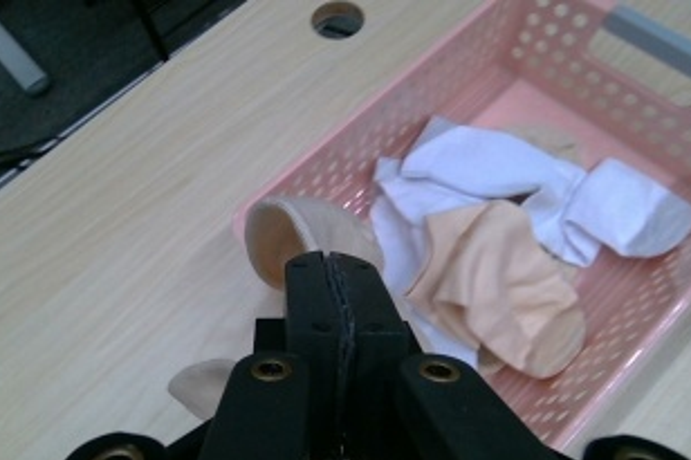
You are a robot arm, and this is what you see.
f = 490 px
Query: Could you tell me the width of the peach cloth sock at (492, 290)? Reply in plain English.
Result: My estimate is 8.2 cm.
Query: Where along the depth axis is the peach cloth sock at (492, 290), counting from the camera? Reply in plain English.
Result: Estimated at 29.7 cm.
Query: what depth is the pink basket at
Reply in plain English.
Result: 41.0 cm, roughly.
